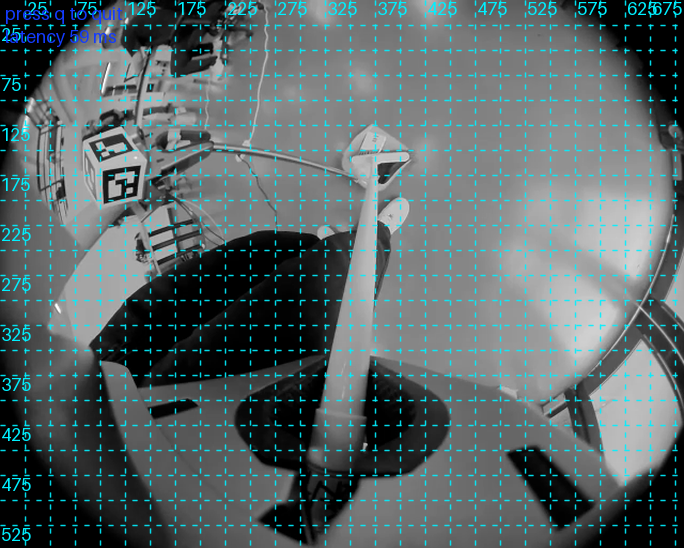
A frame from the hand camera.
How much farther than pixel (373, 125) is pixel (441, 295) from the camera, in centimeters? 18.8 centimeters
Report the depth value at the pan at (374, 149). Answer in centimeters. 62.1 centimeters
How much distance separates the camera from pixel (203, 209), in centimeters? 163.5 centimeters
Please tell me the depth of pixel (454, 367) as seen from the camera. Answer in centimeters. 89.1 centimeters
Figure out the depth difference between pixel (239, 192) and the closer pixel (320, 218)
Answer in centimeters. 23.8 centimeters
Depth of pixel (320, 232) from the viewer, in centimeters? 93.1 centimeters
